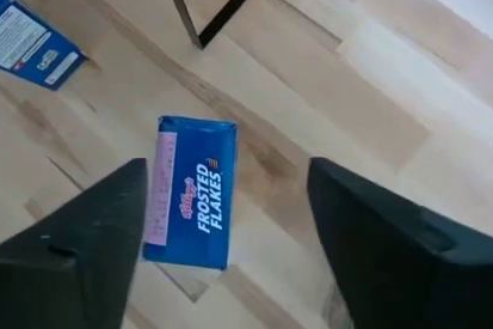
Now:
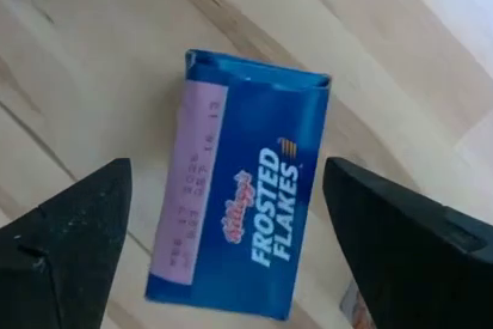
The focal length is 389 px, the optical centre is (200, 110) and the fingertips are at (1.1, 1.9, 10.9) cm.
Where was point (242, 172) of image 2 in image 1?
[188, 178]
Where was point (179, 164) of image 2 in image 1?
[155, 177]
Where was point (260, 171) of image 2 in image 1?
[198, 177]
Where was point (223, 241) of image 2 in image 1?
[181, 218]
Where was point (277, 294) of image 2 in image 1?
[217, 252]
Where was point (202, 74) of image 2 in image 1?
[165, 128]
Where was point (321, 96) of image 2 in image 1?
[233, 132]
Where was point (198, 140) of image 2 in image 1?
[164, 163]
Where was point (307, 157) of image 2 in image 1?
[225, 167]
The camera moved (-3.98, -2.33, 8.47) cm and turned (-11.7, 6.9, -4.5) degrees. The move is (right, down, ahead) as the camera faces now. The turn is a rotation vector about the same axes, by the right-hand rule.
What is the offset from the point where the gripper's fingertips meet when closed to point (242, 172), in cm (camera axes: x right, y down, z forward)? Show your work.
In image 1: (188, 178)
Lens distortion: small
With the camera's turn undone = (188, 178) rotated by (11.7, -6.9, 4.5) degrees = (139, 95)
Disparity in x = 139 - 242 = -103 px
Pixels from centre = 139 - 200 = -61 px
Depth = (focal length * move right - pixels from centre * move ahead) / disparity = (389 * (-3.98) - (-61) * 8.47) / (-103) = (-1548.22 - (-516.67)) / (-103) = -1031.55 / (-103) = 10.0 cm
Right of the camera = (x - centre x) * depth / focal length = (242 - 200) * 10.0 / 389 = 1.1 cm
Down from the camera = (y - centre y) * depth / focal length = (172 - 110) * 10.0 / 389 = 1.6 cm
From the fingertips = (right, down, depth) - fingertips = (1.1, 1.6, 10.0) - (1.1, 1.9, 10.9) = (0.0, -0.3, -0.9) cm
Between the fingers? yes
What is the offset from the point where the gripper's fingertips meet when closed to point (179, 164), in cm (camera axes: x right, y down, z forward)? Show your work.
In image 1: (155, 177)
Lens distortion: small
With the camera's turn undone = (155, 177) rotated by (11.7, -6.9, 4.5) degrees = (105, 92)
Disparity in x = 105 - 179 = -74 px
Pixels from centre = 105 - 200 = -95 px
Depth = (focal length * move right - pixels from centre * move ahead) / disparity = (389 * (-3.98) - (-95) * 8.47) / (-74) = (-1548.22 - (-804.65)) / (-74) = -743.57 / (-74) = 10.0 cm
Right of the camera = (x - centre x) * depth / focal length = (179 - 200) * 10.0 / 389 = -0.5 cm
Down from the camera = (y - centre y) * depth / focal length = (164 - 110) * 10.0 / 389 = 1.4 cm
From the fingertips = (right, down, depth) - fingertips = (-0.5, 1.4, 10.0) - (1.1, 1.9, 10.9) = (-1.6, -0.5, -0.9) cm
Between the fingers? yes
